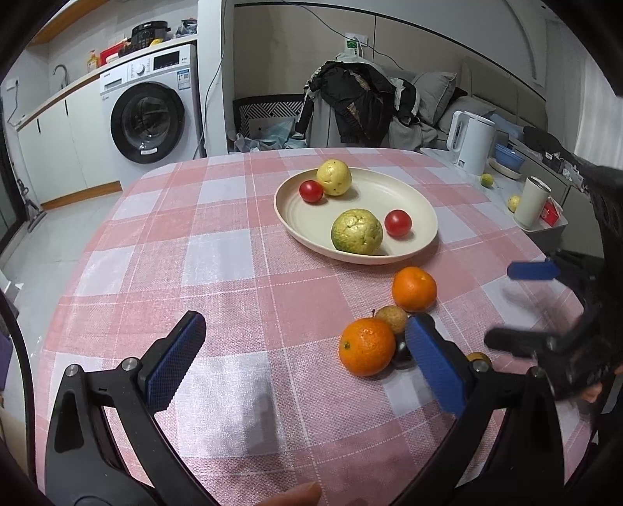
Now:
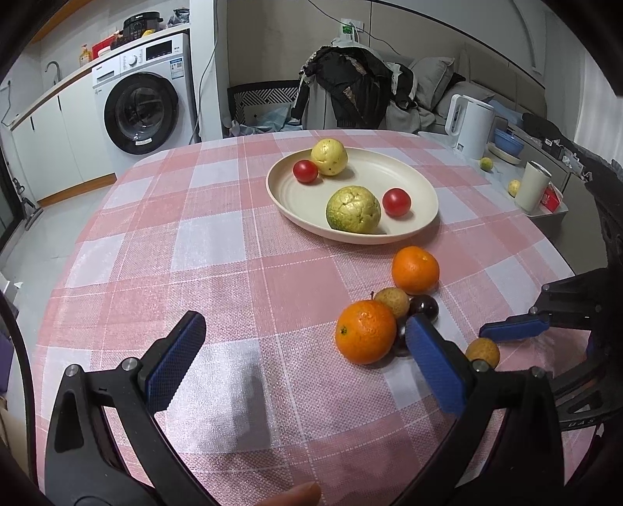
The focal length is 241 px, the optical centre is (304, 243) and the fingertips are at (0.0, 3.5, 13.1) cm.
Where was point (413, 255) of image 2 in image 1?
[413, 275]
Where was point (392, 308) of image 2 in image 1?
[392, 325]
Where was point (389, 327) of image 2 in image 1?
[389, 343]
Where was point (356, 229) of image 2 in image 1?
[359, 251]
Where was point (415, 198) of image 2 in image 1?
[415, 218]
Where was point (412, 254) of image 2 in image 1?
[411, 274]
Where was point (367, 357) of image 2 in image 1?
[368, 370]
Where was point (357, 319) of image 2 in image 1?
[360, 335]
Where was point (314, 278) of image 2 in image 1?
[319, 296]
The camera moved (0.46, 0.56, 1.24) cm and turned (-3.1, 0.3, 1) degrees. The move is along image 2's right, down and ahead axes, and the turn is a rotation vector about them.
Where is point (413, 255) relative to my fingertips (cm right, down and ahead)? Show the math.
Match in image 1: (413, 275)
Lens distortion: small
Corrected for the turn = (413, 275) rotated by (3.1, -0.3, -1) degrees = (411, 260)
Shift in y = 260 − 255 = 5 px, too small to triangulate
Depth by eye ≈ 16.9 cm
Right of the camera ≈ 8.3 cm
Down from the camera ≈ 0.9 cm
Offset = (right, down, depth) − fingertips = (8.3, 0.9, 16.9) − (0.0, 3.5, 13.1) = (8.3, -2.6, 3.8) cm
Would the fingertips close on that exact spot? no
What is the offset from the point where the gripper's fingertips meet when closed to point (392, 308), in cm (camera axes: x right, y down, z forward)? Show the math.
Match in image 1: (392, 325)
Lens distortion: small
Corrected for the turn = (392, 325) rotated by (3.1, -0.3, -1) degrees = (390, 309)
Shift in x = 390 − 392 = -2 px, too small to triangulate
Depth by eye ≈ 14.8 cm
Right of the camera ≈ 5.8 cm
Down from the camera ≈ 4.3 cm
Offset = (right, down, depth) − fingertips = (5.8, 4.3, 14.8) − (0.0, 3.5, 13.1) = (5.8, 0.8, 1.7) cm
Would the fingertips close on that exact spot? no
